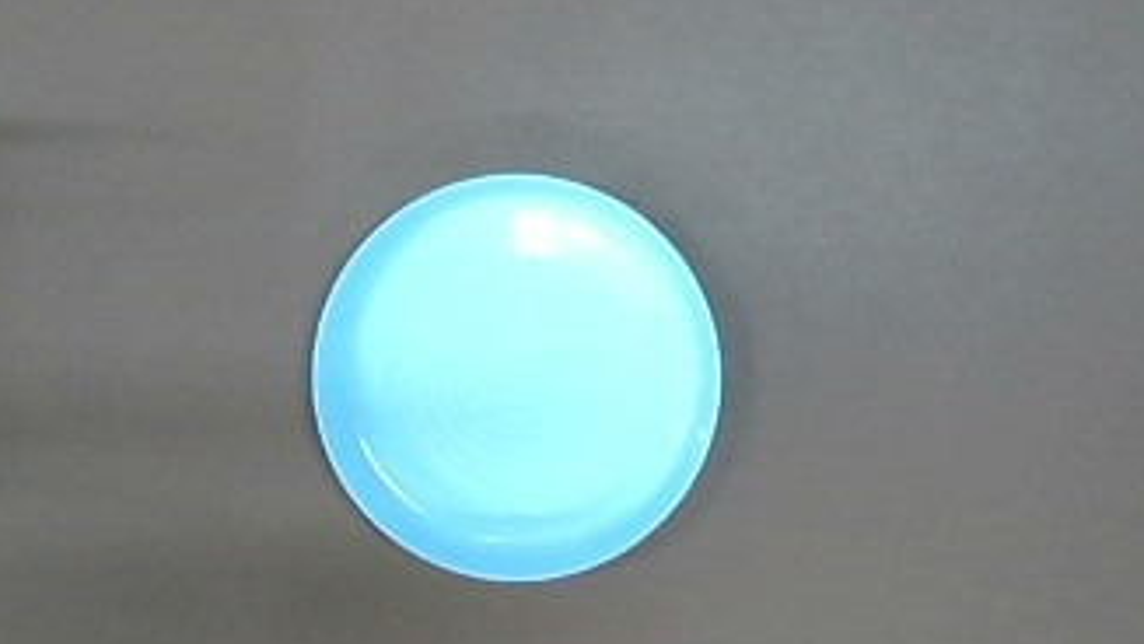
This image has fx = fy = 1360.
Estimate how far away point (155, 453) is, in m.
0.634
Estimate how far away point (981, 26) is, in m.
0.614
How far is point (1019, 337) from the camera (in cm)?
62.2
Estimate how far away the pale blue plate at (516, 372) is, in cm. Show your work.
Actual size: about 18.5 cm
Edges: (313, 378), (718, 378)
Size in pixels = 718 - 313 = 405 px
Distance = focal length * actual size / size in pixels = 1360 * 18.5 / 405 = 62.1 cm
